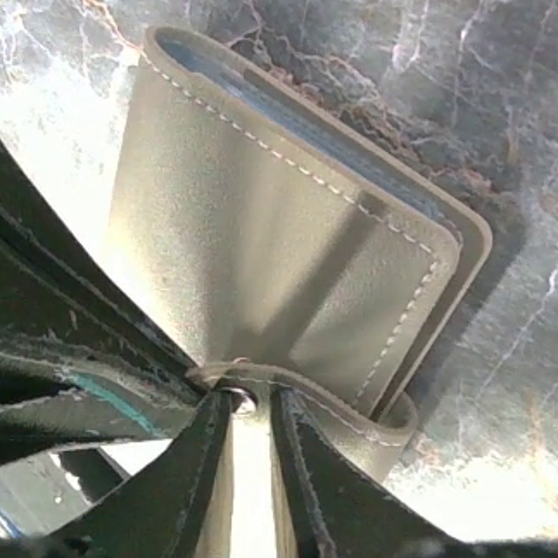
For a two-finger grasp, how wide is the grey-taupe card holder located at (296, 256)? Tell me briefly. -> About 7.3 centimetres, judging by the image.
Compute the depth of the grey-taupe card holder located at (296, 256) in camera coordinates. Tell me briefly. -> Depth: 13.1 centimetres.
